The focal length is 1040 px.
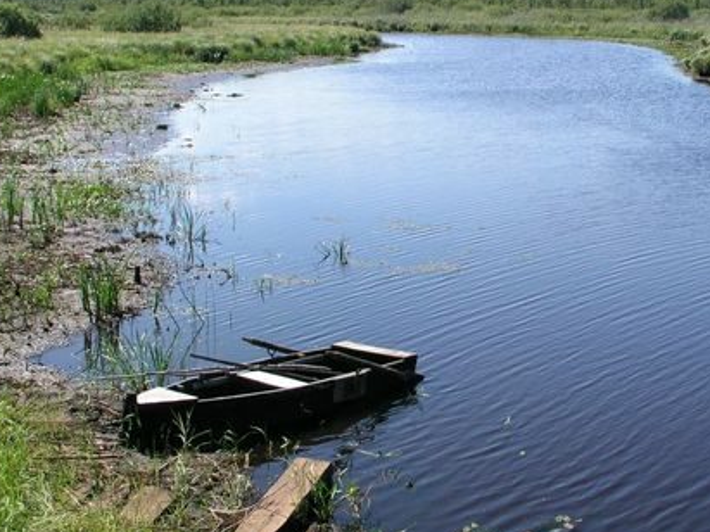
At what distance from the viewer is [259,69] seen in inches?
2371

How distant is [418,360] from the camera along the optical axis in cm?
1376

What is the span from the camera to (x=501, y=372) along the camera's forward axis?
43.7 feet

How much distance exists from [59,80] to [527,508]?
35972 mm

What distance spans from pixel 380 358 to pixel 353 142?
20.5 metres

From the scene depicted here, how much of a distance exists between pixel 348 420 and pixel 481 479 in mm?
2158

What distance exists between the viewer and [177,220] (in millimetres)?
21649

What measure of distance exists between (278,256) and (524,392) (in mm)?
7505

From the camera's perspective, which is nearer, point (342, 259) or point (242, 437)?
point (242, 437)

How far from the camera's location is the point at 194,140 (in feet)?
108

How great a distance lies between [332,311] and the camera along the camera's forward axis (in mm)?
15835

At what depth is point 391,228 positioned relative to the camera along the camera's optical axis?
21.1 m

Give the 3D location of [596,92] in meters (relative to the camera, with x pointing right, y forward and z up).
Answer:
(11.56, 49.24, 8.30)

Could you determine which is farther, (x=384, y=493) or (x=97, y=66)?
(x=97, y=66)

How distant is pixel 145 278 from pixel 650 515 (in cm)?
1003

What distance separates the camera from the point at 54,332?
14.7 metres

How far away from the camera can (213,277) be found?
17.7 m

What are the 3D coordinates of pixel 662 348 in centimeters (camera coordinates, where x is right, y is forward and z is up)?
(422, 1414, -113)

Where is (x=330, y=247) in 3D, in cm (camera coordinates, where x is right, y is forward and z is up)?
(-45, 1955, 34)

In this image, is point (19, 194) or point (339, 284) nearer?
point (339, 284)

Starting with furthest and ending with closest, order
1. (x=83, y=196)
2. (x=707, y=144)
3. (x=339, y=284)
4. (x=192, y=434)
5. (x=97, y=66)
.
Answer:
(x=97, y=66)
(x=707, y=144)
(x=83, y=196)
(x=339, y=284)
(x=192, y=434)

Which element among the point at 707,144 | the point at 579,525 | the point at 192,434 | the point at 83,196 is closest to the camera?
the point at 579,525

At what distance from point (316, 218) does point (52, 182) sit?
6025mm
